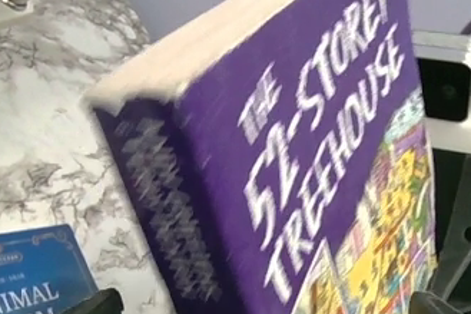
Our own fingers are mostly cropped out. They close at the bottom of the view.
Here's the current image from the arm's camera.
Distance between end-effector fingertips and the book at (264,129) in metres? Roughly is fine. 0.05m
